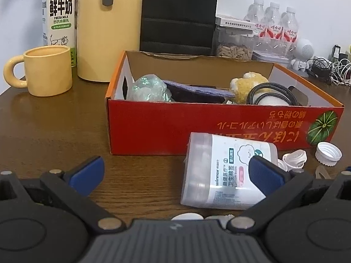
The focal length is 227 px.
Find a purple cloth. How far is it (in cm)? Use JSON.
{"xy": [193, 90], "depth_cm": 30.4}
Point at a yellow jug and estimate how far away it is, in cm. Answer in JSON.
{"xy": [110, 20], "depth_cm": 39.9}
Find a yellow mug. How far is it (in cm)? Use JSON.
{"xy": [48, 70], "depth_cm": 34.9}
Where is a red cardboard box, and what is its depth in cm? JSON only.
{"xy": [224, 123], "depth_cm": 24.5}
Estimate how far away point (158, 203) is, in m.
0.19
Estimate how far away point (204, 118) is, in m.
0.24
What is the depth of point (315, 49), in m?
0.75
